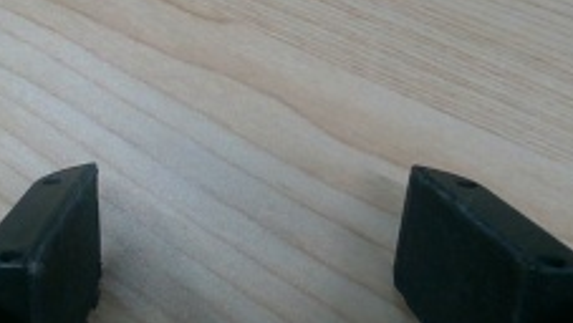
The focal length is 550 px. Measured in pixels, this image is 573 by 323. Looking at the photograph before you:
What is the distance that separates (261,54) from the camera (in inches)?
5.41

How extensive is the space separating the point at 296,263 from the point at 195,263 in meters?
0.020

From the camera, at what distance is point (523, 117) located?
13.7cm

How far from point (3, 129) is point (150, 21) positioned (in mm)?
47

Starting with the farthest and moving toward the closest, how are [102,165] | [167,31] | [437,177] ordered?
[167,31], [102,165], [437,177]

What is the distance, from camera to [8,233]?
6.5 cm

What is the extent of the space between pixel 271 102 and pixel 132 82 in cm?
3.3

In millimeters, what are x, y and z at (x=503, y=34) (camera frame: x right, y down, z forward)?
(54, -32, 151)

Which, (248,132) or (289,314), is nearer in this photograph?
(289,314)

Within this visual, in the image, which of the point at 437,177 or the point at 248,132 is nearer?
the point at 437,177

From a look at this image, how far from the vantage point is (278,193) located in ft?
0.385

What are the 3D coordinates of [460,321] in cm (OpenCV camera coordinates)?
(2.4, 2.2, 8.0)

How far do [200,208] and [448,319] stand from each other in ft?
0.172

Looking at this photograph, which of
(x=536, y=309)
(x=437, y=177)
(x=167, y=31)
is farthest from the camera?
(x=167, y=31)

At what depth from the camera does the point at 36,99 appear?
0.121 meters

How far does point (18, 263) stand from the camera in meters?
0.059

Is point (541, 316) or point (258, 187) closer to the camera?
point (541, 316)

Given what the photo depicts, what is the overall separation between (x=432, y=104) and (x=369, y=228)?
3.7cm

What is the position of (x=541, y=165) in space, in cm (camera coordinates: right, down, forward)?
(5.5, 0.1, 13.0)

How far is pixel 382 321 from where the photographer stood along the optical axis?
0.347 feet

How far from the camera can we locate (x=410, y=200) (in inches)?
3.64

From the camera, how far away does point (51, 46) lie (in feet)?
0.428
